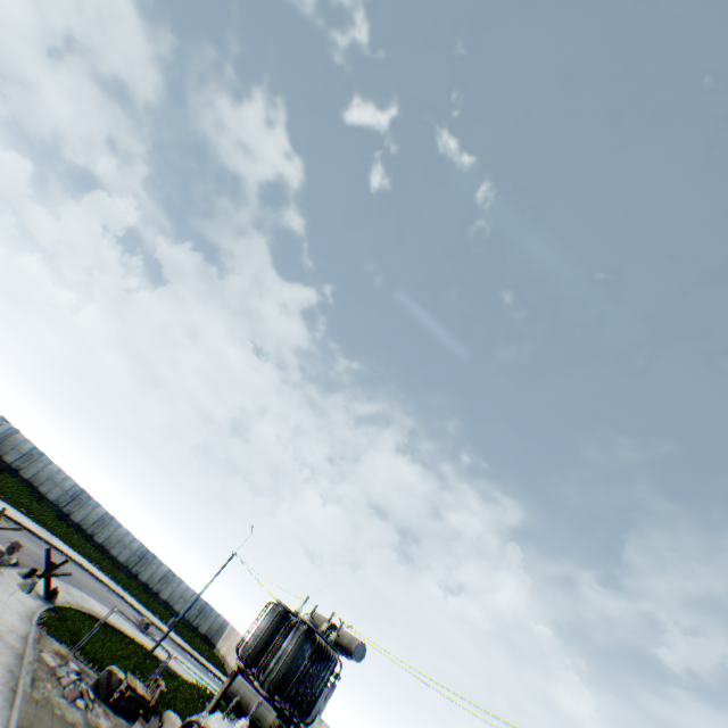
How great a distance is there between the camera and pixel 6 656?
39.6ft

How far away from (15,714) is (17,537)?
777 inches

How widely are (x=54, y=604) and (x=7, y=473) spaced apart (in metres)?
25.8

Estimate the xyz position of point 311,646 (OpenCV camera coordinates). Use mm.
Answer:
(-2292, 12249, 15773)

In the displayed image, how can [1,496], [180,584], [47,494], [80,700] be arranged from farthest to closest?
[180,584] > [47,494] > [1,496] > [80,700]

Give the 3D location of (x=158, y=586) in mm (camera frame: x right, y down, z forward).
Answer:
(-26264, 28447, 46562)

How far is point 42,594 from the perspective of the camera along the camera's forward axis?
1892cm

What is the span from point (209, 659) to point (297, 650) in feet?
116

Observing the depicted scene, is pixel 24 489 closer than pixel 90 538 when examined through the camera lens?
Yes

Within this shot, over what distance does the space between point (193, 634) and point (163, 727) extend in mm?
37200

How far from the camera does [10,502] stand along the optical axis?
30000 mm

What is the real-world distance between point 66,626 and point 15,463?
33469 millimetres

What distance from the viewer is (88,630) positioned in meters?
18.4

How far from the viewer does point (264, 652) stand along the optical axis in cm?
1680

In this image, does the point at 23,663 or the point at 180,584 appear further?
the point at 180,584

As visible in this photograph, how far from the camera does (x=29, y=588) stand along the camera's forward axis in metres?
17.7

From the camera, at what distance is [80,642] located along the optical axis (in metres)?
15.8

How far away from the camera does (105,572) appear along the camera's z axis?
120ft

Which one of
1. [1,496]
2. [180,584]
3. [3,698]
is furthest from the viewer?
[180,584]

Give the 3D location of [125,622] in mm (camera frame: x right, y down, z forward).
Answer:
(-17472, 18973, 26688)

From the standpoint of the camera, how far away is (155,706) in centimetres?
1596

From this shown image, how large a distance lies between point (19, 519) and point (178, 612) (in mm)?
28475
